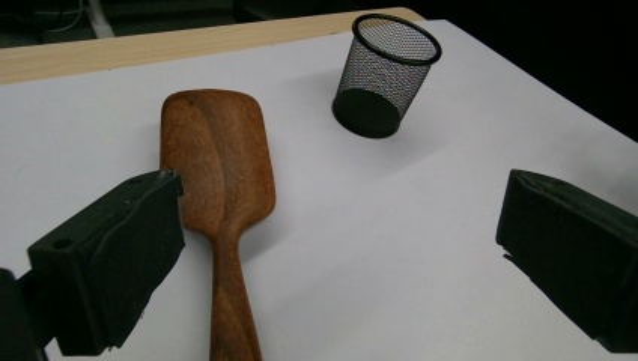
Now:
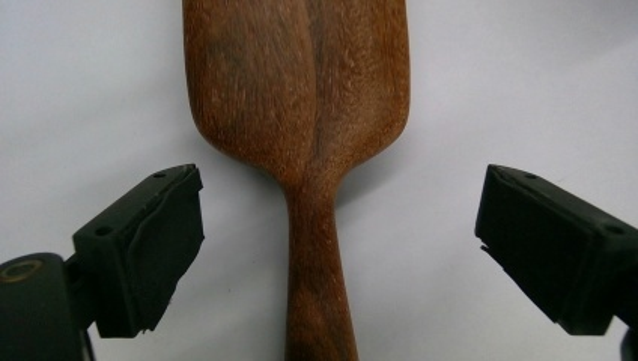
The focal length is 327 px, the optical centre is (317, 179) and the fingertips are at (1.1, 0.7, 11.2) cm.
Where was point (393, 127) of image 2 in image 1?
[267, 205]
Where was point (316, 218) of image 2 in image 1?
[227, 251]
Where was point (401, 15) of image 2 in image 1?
[266, 158]
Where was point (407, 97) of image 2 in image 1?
[272, 192]
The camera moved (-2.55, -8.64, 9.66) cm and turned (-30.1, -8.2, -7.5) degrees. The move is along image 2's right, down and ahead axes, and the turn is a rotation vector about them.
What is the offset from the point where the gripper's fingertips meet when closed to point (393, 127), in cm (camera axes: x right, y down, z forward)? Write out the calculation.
Match in image 1: (267, 205)
Lens distortion: small
Corrected for the turn = (267, 205) rotated by (30.1, 8.2, 7.5) degrees = (321, 19)
Parallax in y = 19 - 127 = -108 px
Pixels from centre = 19 - 179 = -160 px
Depth = (focal length * move down - pixels from centre * move ahead) / parallax = (327 * (-8.64) - (-160) * 9.66) / (-108) = (-2825.28 - (-1545.6)) / (-108) = -1279.68 / (-108) = 11.8 cm
Right of the camera = (x - centre x) * depth / focal length = (393 - 317) * 11.8 / 327 = 2.7 cm
Down from the camera = (y - centre y) * depth / focal length = (127 - 179) * 11.8 / 327 = -1.9 cm
Offset = (right, down, depth) - fingertips = (2.7, -1.9, 11.8) - (1.1, 0.7, 11.2) = (1.6, -2.6, 0.6) cm
Would the fingertips close on that exact spot? no
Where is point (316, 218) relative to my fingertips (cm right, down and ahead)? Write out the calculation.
Match in image 1: (227, 251)
Lens distortion: small
Corrected for the turn = (227, 251) rotated by (30.1, 8.2, 7.5) degrees = (278, 66)
Parallax in y = 66 - 218 = -152 px
Pixels from centre = 66 - 179 = -113 px
Depth = (focal length * move down - pixels from centre * move ahead) / parallax = (327 * (-8.64) - (-113) * 9.66) / (-152) = (-2825.28 - (-1091.58)) / (-152) = -1733.7 / (-152) = 11.4 cm
Right of the camera = (x - centre x) * depth / focal length = (316 - 317) * 11.4 / 327 = 0.0 cm
Down from the camera = (y - centre y) * depth / focal length = (218 - 179) * 11.4 / 327 = 1.4 cm
Offset = (right, down, depth) - fingertips = (0.0, 1.4, 11.4) - (1.1, 0.7, 11.2) = (-1.1, 0.7, 0.2) cm
Would the fingertips close on that exact spot? yes
